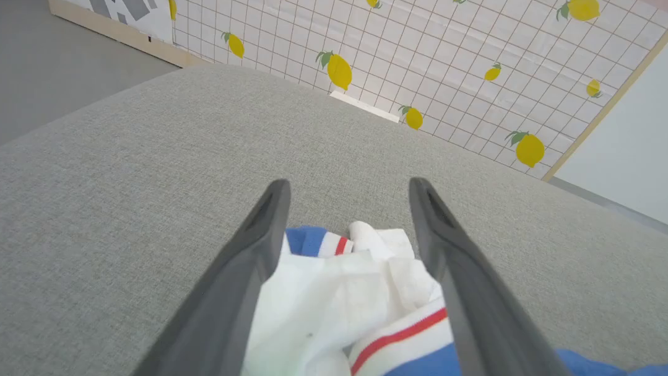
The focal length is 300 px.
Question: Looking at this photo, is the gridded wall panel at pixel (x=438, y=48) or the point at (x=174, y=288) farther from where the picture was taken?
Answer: gridded wall panel at pixel (x=438, y=48)

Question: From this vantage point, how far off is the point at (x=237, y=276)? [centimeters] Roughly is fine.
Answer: 7

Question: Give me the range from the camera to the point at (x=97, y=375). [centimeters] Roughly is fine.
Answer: 14

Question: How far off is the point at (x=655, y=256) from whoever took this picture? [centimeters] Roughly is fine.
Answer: 32

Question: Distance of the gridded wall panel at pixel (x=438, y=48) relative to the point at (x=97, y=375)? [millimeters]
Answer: 844

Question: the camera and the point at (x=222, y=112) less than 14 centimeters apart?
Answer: nope

